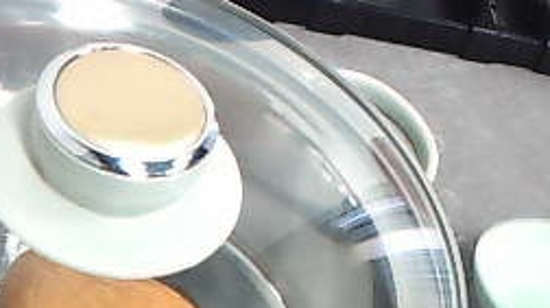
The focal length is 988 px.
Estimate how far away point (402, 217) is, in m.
0.367
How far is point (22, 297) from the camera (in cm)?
32.9
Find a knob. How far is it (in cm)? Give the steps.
Pixel: (125, 116)
Endpoints: (38, 82), (197, 261)
Size in pixels = √((197 − 38)² + (261 − 82)²) = 239 px
Physical size ≈ 6.2 cm
Distance from the camera = focal length × physical size / size in pixels = 988 × 6.2 / 239 = 25.6 cm
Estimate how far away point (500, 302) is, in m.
0.468
